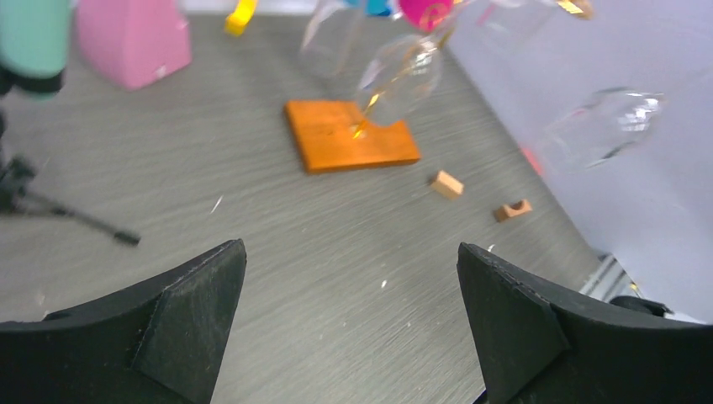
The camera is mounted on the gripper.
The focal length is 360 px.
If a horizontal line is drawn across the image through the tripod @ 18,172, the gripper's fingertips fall below it.
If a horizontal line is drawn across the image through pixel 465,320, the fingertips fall above it.
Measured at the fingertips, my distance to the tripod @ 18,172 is 33.0 centimetres.
